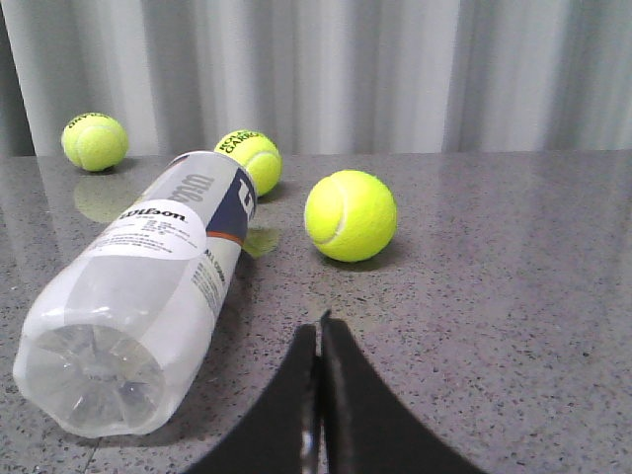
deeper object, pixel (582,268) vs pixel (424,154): pixel (424,154)
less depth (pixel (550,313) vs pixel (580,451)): pixel (580,451)
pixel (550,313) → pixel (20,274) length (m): 0.351
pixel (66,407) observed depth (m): 0.202
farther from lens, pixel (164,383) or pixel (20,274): pixel (20,274)
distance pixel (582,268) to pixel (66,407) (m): 0.330
